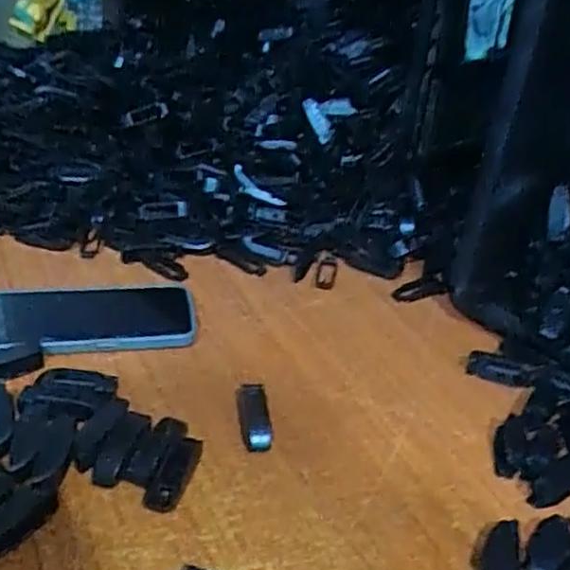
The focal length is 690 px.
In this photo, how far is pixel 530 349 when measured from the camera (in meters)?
0.542

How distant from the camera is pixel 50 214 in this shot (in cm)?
65.5

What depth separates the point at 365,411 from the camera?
0.489 m

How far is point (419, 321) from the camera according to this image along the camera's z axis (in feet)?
2.000

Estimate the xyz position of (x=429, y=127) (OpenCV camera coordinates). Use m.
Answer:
(0.168, -0.183, 0.804)

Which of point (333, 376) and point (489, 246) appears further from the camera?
point (489, 246)

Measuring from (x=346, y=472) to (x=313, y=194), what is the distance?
13.78 inches

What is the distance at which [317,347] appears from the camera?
1.802ft

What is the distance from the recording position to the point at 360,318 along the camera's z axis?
592mm

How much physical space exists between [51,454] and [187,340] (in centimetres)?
14.9

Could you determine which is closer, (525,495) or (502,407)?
(525,495)

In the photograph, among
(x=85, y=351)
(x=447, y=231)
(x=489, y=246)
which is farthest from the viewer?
(x=447, y=231)

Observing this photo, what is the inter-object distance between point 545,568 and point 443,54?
561mm

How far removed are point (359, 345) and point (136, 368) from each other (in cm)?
17.6

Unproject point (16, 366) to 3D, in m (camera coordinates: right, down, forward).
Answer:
(-0.188, 0.057, 0.482)

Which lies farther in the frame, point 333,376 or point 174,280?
point 174,280

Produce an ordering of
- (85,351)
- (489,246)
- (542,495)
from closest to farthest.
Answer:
(542,495) < (85,351) < (489,246)

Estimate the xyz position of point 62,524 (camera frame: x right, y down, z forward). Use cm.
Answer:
(-12.4, 13.3, 38.3)

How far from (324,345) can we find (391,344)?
0.055 meters

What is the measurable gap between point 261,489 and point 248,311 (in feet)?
0.668

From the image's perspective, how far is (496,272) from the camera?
0.583 m

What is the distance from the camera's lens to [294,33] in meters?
1.020

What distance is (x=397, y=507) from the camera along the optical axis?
41.7cm
